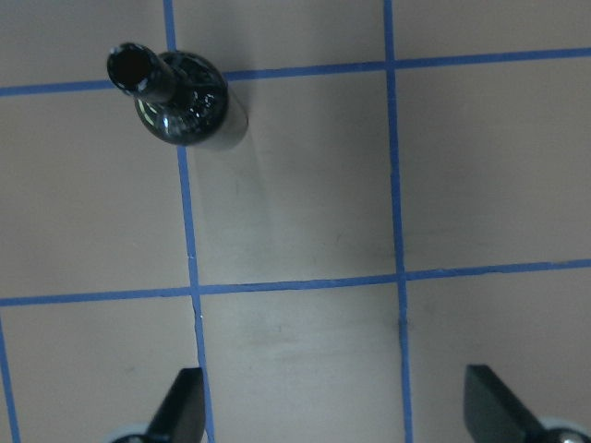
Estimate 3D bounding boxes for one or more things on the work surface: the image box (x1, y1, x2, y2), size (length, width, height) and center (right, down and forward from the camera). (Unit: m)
- dark glass bottle: [107, 42, 231, 145], [0.066, 0.057, 0.249], [-0.080, -0.094, 0.356] m

